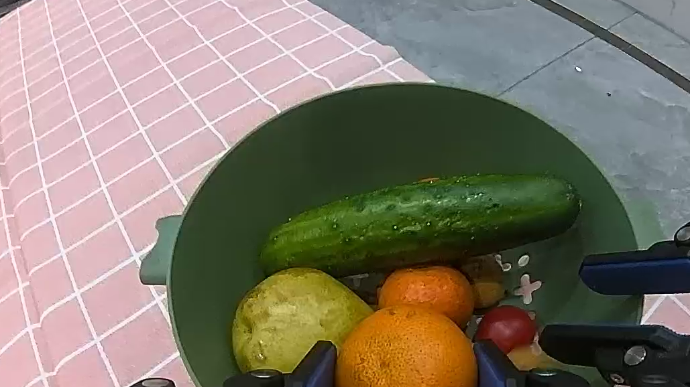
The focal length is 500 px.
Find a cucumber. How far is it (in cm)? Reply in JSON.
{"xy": [421, 217], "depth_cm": 22.1}
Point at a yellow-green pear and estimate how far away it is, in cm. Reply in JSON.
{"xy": [287, 314], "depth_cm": 19.7}
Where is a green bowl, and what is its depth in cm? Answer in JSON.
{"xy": [339, 107], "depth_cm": 25.3}
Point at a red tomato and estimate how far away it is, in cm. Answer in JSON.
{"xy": [508, 325], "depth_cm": 23.9}
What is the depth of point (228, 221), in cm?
22.5
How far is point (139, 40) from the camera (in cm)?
43.3
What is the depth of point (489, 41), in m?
1.118
